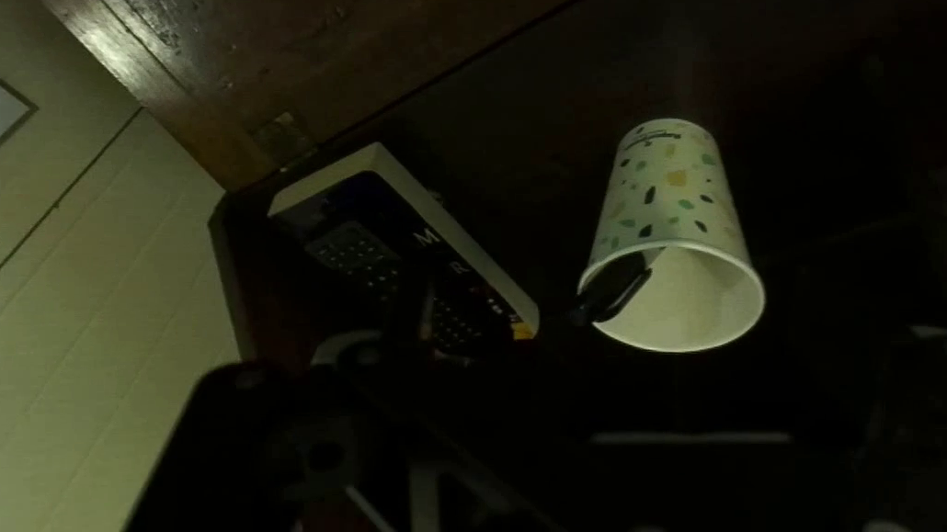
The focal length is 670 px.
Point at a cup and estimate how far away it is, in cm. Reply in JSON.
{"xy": [670, 214], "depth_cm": 32.6}
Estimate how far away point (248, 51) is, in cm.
42.0
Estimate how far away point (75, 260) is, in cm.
85.5
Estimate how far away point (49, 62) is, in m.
0.901
